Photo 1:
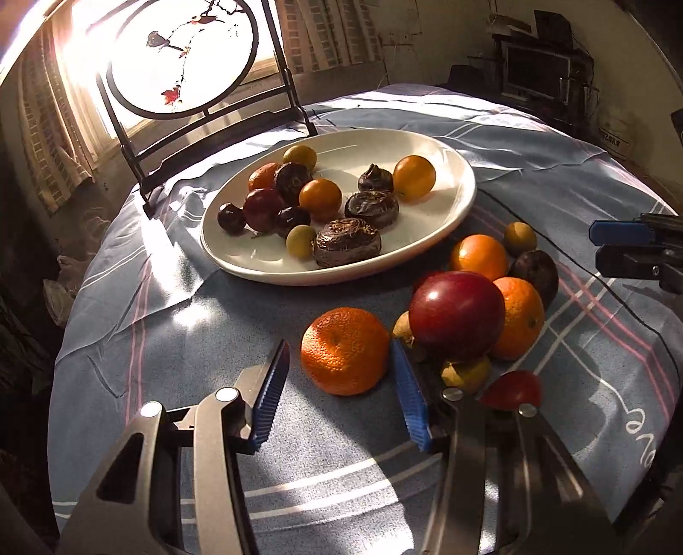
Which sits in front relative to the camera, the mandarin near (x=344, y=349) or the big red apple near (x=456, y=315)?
The big red apple
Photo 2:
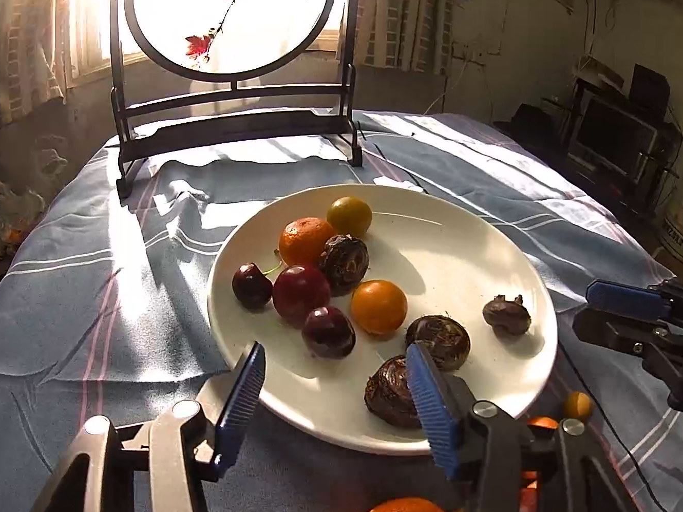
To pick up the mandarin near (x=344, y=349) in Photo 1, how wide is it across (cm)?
4.2 cm
